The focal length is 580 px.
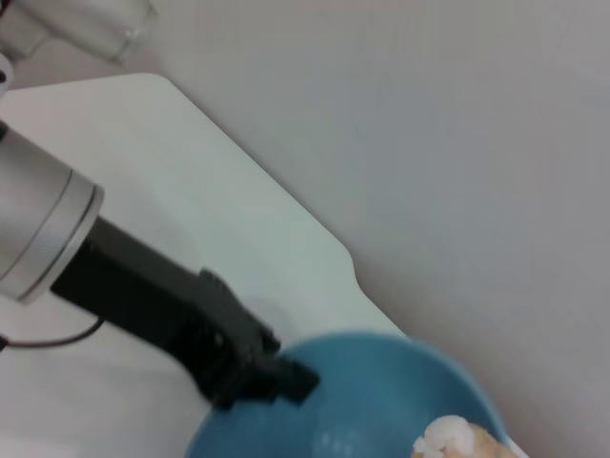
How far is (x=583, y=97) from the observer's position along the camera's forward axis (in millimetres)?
319

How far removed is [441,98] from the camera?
1.299 ft

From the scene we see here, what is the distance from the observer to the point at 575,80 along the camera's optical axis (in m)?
0.320

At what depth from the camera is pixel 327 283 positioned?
0.492 meters

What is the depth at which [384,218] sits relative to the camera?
0.481 meters

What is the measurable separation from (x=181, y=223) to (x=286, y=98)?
15.0 cm

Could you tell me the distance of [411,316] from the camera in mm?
497

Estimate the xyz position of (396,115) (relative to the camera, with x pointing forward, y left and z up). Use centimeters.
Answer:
(43.4, -6.4, 8.6)

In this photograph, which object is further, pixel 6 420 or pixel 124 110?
pixel 124 110

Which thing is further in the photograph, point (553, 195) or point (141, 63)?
point (141, 63)

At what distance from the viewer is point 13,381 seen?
0.374m

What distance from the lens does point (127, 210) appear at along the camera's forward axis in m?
0.523

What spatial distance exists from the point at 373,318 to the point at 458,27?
0.228 meters

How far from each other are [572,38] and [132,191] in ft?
1.284

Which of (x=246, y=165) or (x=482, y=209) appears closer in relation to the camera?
(x=482, y=209)

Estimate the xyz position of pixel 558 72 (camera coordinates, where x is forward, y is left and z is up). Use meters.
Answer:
(0.327, -0.138, 0.089)

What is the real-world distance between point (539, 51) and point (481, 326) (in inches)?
8.00
